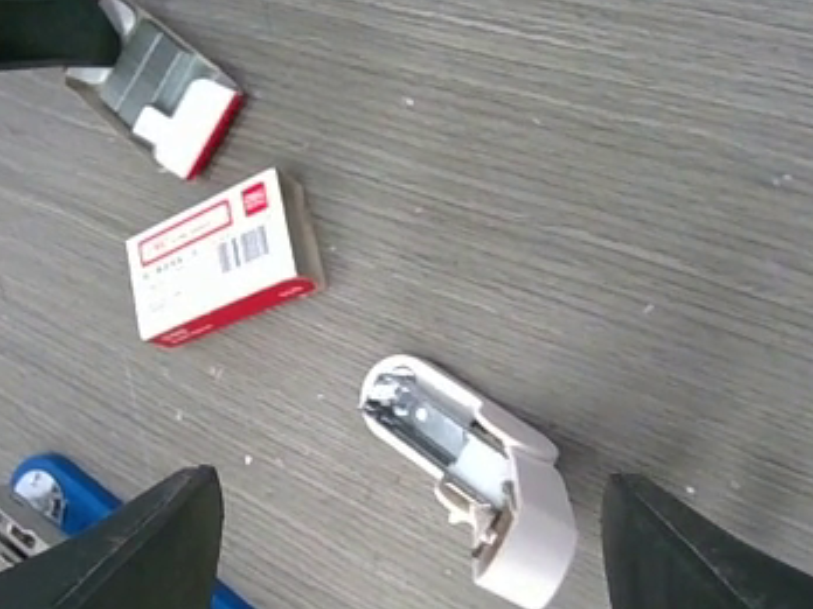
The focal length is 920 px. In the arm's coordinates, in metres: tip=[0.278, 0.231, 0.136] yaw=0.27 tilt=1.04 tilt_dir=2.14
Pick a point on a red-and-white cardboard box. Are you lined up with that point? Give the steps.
Red-and-white cardboard box: at (234, 255)
Where the gripper would land if it went straight down: (542, 485)
Gap right in the image ≈ -0.118 m
Gap up in the image ≈ 0.073 m
Image right, in the arm's axes = (cos(yaw), sin(yaw)) = (cos(0.27), sin(0.27)) = (0.964, 0.267)
Image up, in the arm's axes = (-sin(yaw), cos(yaw)) = (-0.267, 0.964)
Move = gap right × image right + gap up × image up = -0.118 × (0.964, 0.267) + 0.073 × (-0.267, 0.964) = (-0.133, 0.039) m
Target = tip + move = (0.278, 0.231) + (-0.133, 0.039) = (0.145, 0.270) m
Distance to move = √((-0.133)² + 0.039²) = 0.139 m
Lined up (within 0.02 m)? 0.139 ≥ 0.02, so no
